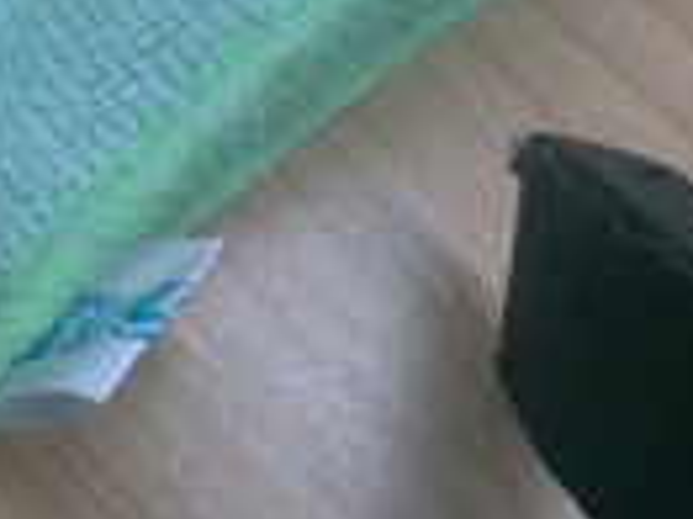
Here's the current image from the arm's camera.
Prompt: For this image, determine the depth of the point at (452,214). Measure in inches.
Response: About 4.8 in.

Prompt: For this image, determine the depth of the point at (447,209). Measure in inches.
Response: About 4.8 in.

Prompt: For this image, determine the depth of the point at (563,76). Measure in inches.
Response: About 5.1 in.

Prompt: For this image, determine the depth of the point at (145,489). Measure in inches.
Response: About 4.2 in.

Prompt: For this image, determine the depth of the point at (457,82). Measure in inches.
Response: About 5.0 in.

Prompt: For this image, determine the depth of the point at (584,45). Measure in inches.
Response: About 5.2 in.

